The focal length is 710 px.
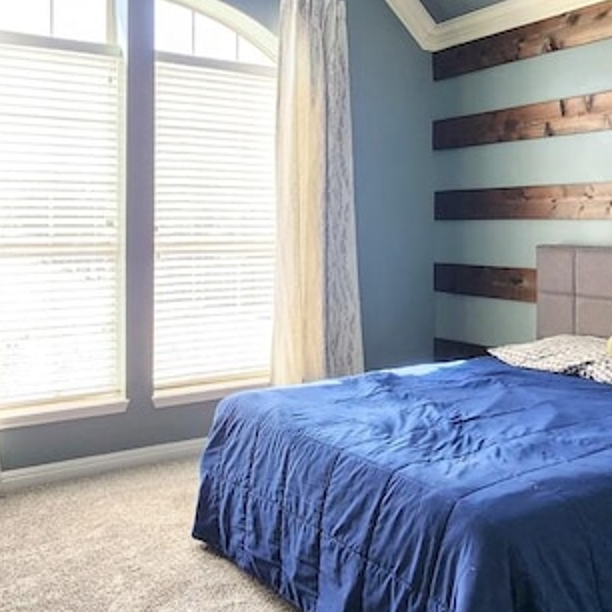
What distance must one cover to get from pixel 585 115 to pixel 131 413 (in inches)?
117

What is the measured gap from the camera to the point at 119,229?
3.75 metres

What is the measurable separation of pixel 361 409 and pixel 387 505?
69 cm

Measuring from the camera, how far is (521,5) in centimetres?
410

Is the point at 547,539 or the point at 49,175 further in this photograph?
the point at 49,175

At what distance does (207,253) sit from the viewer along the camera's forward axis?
409 cm

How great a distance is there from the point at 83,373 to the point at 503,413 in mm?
2168

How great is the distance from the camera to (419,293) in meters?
4.95

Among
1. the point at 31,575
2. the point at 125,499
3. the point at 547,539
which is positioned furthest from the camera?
the point at 125,499

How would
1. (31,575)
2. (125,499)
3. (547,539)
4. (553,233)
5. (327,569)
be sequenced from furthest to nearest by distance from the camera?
1. (553,233)
2. (125,499)
3. (31,575)
4. (327,569)
5. (547,539)

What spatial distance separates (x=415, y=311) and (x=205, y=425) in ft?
5.46

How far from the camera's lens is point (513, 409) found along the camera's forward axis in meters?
2.73

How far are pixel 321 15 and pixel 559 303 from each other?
85.6 inches

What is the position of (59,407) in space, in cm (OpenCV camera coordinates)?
(-125, 49, 366)

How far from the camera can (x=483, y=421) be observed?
102 inches

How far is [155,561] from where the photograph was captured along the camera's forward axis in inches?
112

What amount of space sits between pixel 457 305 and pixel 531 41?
5.76ft

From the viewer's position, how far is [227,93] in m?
4.04

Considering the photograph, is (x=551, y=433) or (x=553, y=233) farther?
(x=553, y=233)

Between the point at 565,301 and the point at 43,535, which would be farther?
the point at 565,301

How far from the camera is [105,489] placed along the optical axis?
3.58 metres

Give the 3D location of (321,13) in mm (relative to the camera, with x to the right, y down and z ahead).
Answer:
(91, -1783, 4147)

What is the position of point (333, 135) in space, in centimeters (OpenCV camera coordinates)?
(16, -105, 426)
